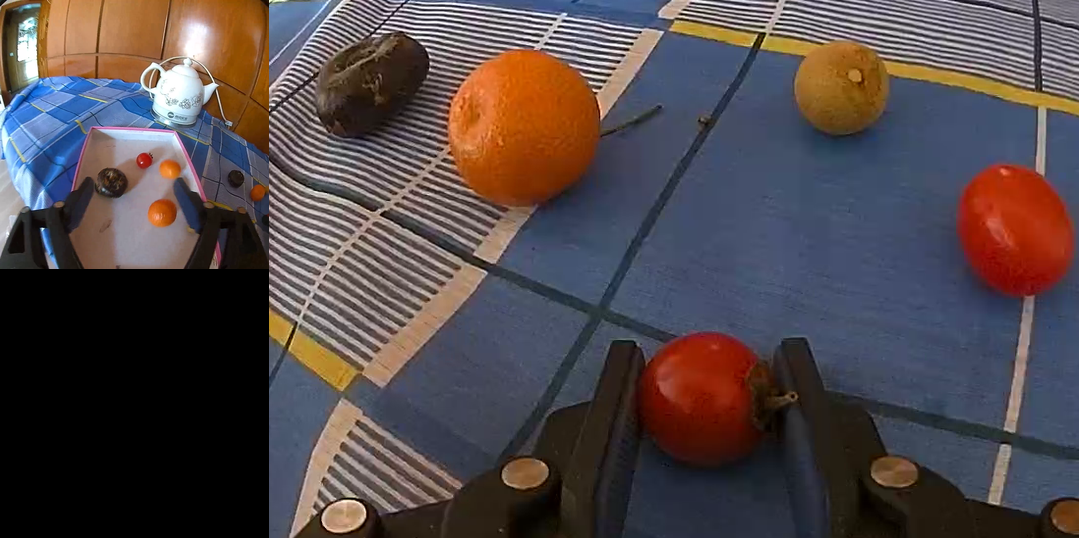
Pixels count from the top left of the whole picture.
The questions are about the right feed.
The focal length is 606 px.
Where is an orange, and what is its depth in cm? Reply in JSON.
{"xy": [523, 126], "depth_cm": 14.0}
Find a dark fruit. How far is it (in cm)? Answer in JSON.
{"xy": [372, 96], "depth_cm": 17.5}
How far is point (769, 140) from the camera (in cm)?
16.8
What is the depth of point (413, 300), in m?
0.141
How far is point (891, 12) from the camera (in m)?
0.201
